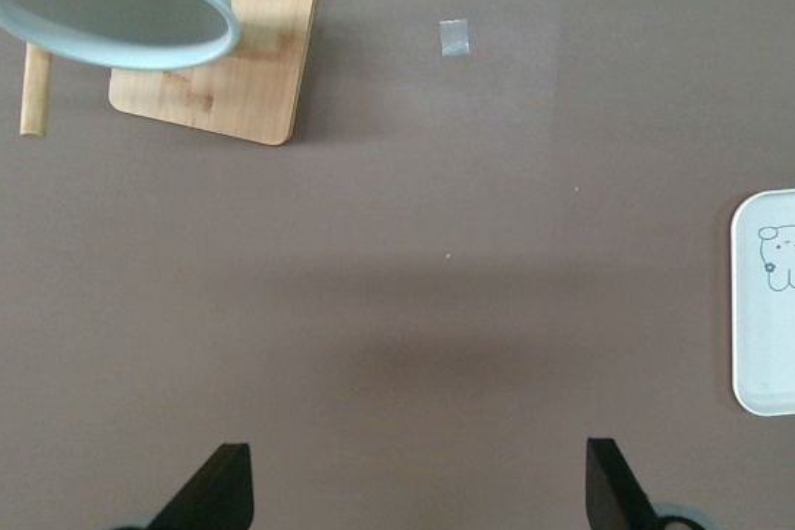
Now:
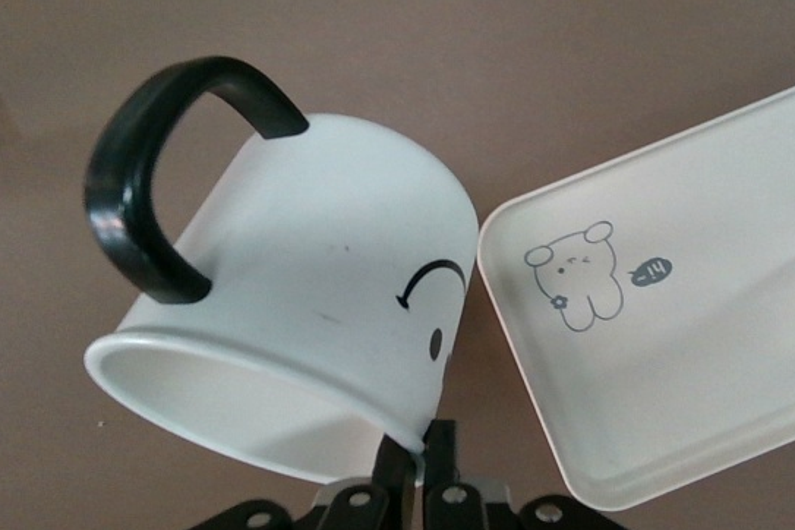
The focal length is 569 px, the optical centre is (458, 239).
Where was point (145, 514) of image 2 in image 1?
[455, 324]
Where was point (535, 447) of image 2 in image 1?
[719, 358]
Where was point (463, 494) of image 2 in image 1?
on the gripper
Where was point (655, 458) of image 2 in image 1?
[793, 390]
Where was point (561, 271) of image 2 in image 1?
[778, 247]
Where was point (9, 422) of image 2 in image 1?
[392, 236]
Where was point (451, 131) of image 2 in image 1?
[742, 133]
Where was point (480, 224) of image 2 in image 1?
[738, 200]
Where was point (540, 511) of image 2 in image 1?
on the gripper
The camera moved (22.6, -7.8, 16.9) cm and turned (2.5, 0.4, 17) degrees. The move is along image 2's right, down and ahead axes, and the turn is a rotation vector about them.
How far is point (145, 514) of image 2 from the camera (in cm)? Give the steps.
Match in image 1: (455, 324)
Lens distortion: small
With the camera's turn undone = (455, 324) rotated by (-2.5, -0.4, -17) degrees = (480, 347)
Shift in x = 480 − 145 = 335 px
Pixels from centre = 480 − 458 = 22 px
Depth = (focal length × move right − pixels from centre × move ahead) / shift = (569 × 22.6 − 22 × 16.9) / 335 = (12859.4 − 371.8) / 335 = 12487.6 / 335 = 37.3 cm
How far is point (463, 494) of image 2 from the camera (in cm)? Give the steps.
Match in image 1: it moves with the camera, so can't triangulate
Depth ≈ 11.8 cm
